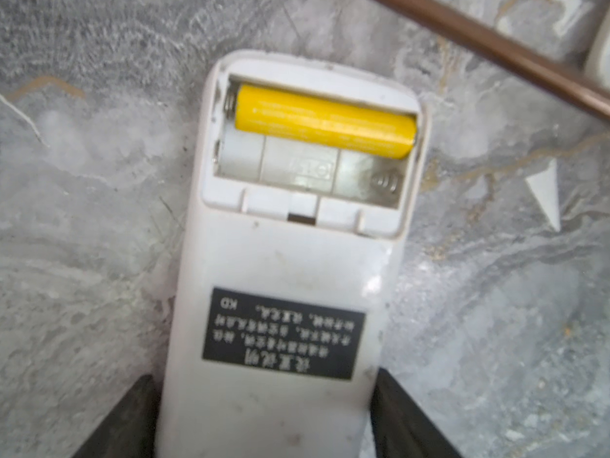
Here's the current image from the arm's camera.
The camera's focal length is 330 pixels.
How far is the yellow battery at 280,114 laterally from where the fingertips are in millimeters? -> right: 5mm
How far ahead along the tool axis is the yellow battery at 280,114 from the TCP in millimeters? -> 14mm
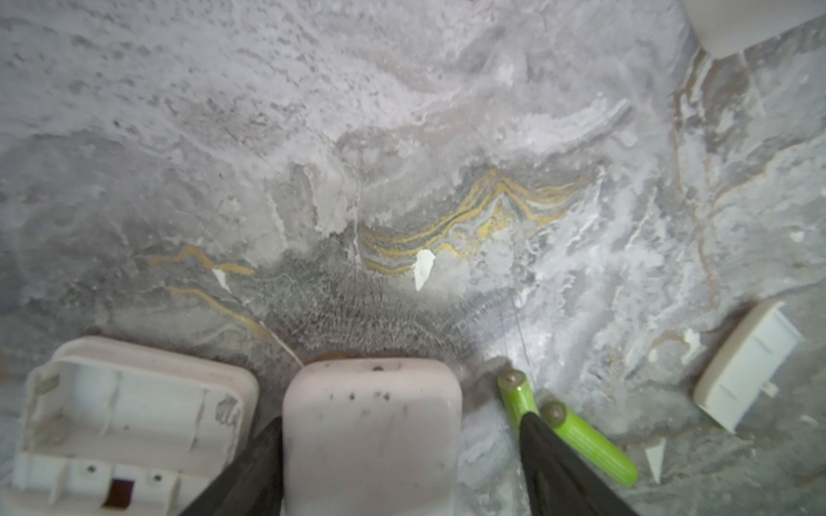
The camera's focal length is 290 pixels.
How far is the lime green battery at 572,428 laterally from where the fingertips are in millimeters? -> right: 61mm
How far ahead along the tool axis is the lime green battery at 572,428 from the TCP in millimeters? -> 6mm
